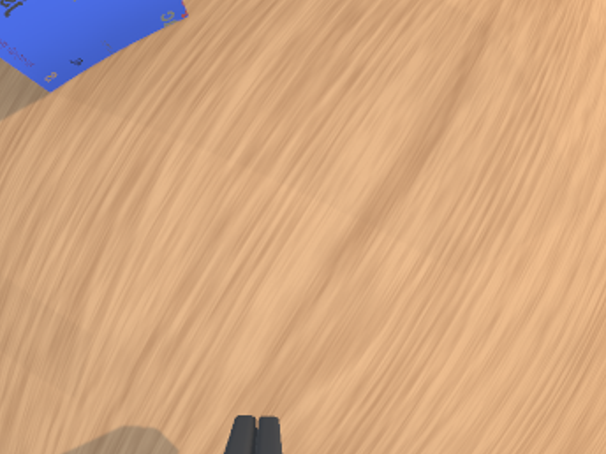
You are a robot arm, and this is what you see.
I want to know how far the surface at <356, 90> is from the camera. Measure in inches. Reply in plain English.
Looking through the camera, the surface at <356, 90> is about 5.1 inches away.
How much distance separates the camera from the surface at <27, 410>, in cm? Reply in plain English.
The camera sees the surface at <27, 410> at a depth of 11.2 centimeters.
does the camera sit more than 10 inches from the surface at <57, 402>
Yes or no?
No.
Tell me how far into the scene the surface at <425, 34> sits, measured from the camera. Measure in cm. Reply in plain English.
Along the camera's viewing axis, the surface at <425, 34> is 13.3 centimeters out.
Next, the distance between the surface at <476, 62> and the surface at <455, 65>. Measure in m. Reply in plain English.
In the real scene, the surface at <476, 62> and the surface at <455, 65> are separated by 0.010 meters, point to point.
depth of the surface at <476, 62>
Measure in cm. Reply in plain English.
The camera is separated from the surface at <476, 62> by 13.3 centimeters.
